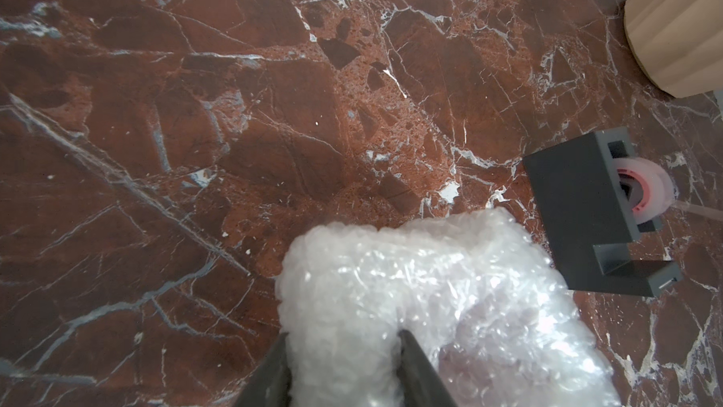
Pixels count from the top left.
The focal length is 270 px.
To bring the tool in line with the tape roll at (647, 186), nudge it right.
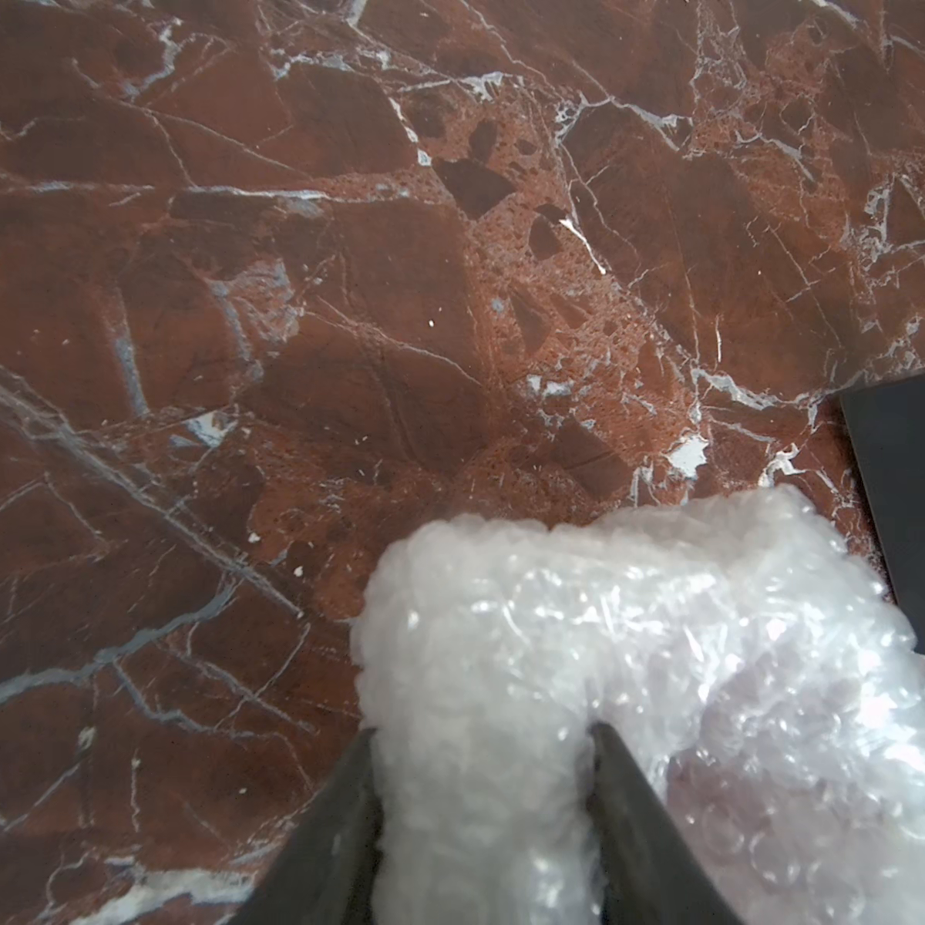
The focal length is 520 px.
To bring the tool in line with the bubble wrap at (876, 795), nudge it right.
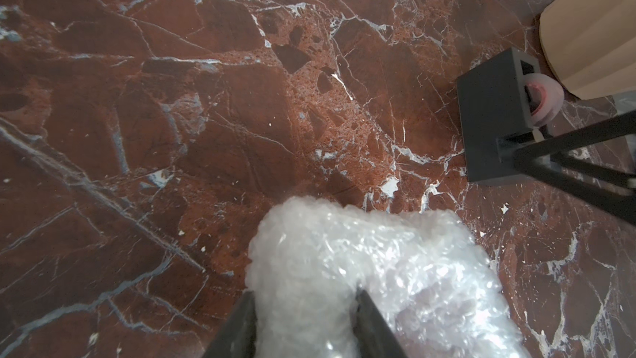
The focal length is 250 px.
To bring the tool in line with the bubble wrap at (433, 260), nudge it right.
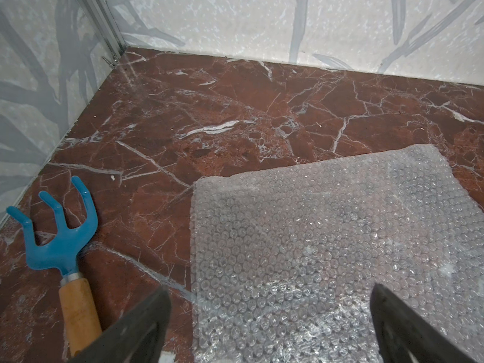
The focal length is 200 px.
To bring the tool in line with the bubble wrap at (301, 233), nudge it right.
